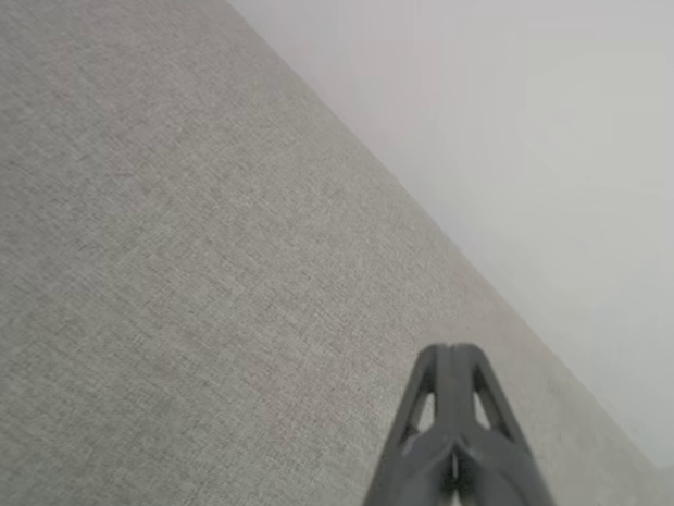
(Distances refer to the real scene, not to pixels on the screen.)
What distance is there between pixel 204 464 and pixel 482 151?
1.641 ft

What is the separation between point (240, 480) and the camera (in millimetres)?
196

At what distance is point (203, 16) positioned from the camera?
1.263ft

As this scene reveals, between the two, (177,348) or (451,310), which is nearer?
(177,348)

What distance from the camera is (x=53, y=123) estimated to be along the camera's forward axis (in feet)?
0.79

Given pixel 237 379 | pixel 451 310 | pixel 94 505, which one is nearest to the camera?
pixel 94 505

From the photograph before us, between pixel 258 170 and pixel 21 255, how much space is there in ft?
0.45

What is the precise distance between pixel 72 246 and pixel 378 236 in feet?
0.61

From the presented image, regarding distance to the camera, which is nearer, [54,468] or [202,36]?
[54,468]

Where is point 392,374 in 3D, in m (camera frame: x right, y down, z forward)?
(0.029, 0.063, 0.276)

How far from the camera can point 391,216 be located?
0.39m

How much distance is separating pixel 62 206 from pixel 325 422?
129mm

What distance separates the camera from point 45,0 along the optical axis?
28.7 centimetres

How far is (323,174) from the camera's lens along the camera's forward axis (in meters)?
0.35

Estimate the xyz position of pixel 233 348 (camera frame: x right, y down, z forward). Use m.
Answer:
(-0.040, 0.038, 0.226)

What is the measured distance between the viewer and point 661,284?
621 mm

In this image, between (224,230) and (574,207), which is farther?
(574,207)

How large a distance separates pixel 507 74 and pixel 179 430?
1.637 ft

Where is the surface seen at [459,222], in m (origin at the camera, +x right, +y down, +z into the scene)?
(0.150, -0.039, 0.654)

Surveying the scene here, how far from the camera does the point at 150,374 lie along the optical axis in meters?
0.20

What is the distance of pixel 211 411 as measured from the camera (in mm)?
204

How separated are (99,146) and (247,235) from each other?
0.07 m

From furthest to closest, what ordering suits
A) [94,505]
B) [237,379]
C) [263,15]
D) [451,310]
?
[263,15] > [451,310] > [237,379] > [94,505]
